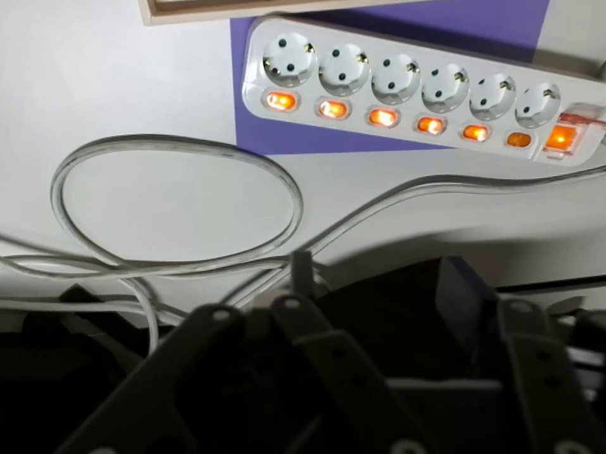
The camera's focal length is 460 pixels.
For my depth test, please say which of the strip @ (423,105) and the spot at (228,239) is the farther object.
The spot at (228,239).
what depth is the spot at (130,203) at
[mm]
About 423 millimetres.
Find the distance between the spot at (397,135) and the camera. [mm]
About 385 millimetres.
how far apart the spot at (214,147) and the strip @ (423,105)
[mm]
About 177 millimetres.
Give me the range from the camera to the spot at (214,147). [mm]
About 399 millimetres.
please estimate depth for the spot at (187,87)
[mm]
About 376 millimetres.
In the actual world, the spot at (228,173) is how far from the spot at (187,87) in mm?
About 83 millimetres.
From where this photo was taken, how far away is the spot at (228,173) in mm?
About 420 millimetres.
